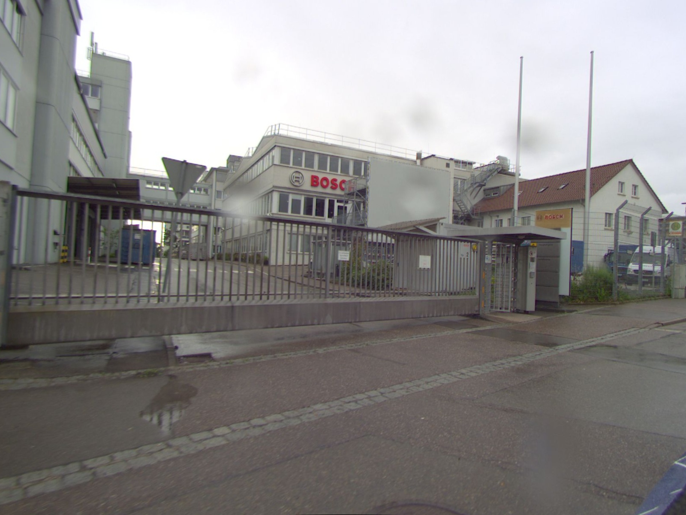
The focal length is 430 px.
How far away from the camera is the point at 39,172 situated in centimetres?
2098

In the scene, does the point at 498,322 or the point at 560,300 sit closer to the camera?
the point at 498,322

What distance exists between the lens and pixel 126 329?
6420 millimetres

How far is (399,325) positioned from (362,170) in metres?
35.7

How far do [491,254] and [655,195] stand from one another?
38.6 metres

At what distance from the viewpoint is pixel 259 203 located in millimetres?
44931

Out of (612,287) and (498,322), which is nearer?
(498,322)

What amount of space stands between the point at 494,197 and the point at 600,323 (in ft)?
140

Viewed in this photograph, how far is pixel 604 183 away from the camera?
122 ft

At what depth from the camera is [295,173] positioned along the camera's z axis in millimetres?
41104

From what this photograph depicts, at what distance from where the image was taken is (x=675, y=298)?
17224mm

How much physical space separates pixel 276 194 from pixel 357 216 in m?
8.40

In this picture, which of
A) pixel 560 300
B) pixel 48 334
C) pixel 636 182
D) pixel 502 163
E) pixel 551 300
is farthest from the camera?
pixel 502 163

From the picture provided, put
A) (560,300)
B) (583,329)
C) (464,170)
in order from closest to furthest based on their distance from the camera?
1. (583,329)
2. (560,300)
3. (464,170)

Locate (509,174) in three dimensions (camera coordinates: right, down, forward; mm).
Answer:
(21714, -10481, 55240)

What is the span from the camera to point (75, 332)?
19.7ft

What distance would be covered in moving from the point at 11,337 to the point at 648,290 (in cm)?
2014

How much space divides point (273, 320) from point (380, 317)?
8.77ft

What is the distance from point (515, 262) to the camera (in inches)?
528

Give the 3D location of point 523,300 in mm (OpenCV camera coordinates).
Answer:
(5578, 1262, 13121)

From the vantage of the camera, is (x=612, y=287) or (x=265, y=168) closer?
(x=612, y=287)

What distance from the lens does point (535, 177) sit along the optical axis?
49.0 m

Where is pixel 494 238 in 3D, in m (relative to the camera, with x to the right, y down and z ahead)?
(4.43, -0.54, 12.39)
